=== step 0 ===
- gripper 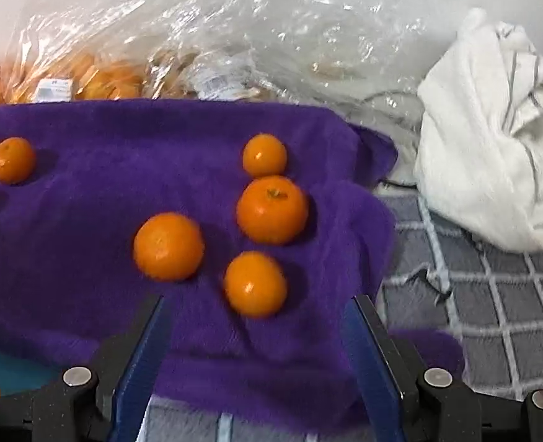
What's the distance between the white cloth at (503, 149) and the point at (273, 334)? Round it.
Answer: approx. 18 cm
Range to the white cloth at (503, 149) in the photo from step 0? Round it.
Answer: approx. 21 cm
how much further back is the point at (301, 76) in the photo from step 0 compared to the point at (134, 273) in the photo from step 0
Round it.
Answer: approx. 11 cm
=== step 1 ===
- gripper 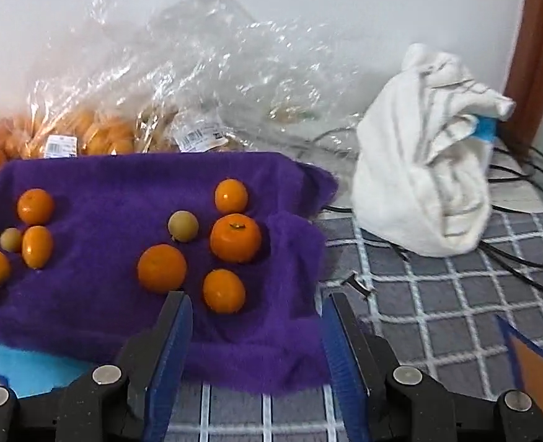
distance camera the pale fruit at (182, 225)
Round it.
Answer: approx. 33 cm
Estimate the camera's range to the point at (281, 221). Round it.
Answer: approx. 31 cm
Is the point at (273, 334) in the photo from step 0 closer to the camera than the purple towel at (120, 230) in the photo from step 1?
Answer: yes
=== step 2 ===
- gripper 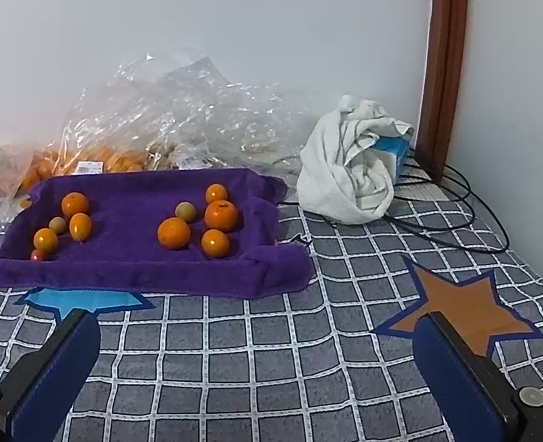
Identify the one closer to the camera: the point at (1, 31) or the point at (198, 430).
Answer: the point at (198, 430)
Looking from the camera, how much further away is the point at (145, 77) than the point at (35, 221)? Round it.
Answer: approx. 13 cm
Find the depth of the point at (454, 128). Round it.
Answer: approx. 67 cm
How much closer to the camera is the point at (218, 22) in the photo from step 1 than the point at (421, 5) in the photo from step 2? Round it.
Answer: 19 cm
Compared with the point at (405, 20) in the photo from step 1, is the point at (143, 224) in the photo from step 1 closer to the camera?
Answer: yes
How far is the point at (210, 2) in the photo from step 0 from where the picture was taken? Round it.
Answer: approx. 32 cm
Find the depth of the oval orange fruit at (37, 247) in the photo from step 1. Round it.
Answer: approx. 31 cm
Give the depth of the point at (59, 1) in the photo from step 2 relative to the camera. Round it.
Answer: approx. 51 cm
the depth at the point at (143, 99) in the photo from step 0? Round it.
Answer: approx. 29 cm
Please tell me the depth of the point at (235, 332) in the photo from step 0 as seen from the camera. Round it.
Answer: approx. 20 cm
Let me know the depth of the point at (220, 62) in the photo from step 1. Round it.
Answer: approx. 40 cm
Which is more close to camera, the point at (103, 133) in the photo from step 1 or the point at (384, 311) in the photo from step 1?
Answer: the point at (384, 311) in the photo from step 1
